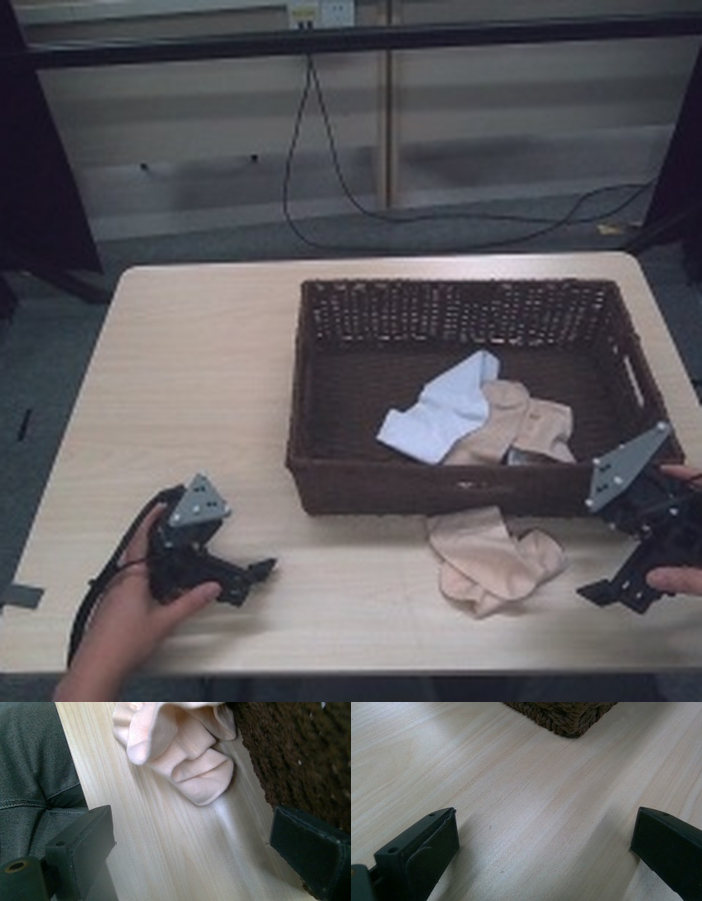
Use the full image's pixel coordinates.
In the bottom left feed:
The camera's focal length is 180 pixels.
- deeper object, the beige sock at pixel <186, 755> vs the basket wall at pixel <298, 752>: The beige sock.
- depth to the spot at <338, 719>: 7.2 centimeters.
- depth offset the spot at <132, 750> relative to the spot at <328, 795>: 5.8 centimeters.
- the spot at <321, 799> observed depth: 8.5 centimeters.
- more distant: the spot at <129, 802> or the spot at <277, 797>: The spot at <129, 802>.
